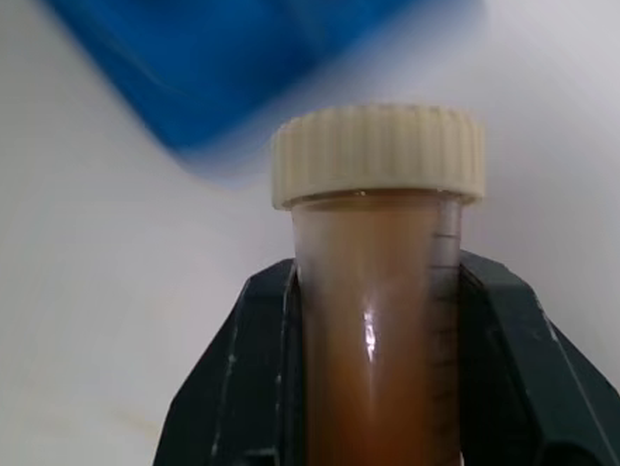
The brown test tube at [378, 325] — depth?
a. 75 millimeters
b. 138 millimeters
c. 41 millimeters
a. 75 millimeters
nearer the camera? point [279, 155] or point [170, 434]
a. point [279, 155]
b. point [170, 434]
b. point [170, 434]
Based on this photo, what's the distance between point [257, 352] and the brown test tube at [378, 325]?
17 millimeters.
Distance from camera to point [443, 428]: does it exceed 53 millimeters?
a. Yes
b. No
a. Yes
Taking 30 millimeters as the threshold, is point [257, 352] beyond it from the camera?
a. No
b. Yes
b. Yes
What is the distance between the camera and point [453, 376]?
a. 78 millimeters
b. 129 millimeters
a. 78 millimeters
Camera distance of point [317, 159]?
a. 48 millimeters
b. 77 millimeters
b. 77 millimeters
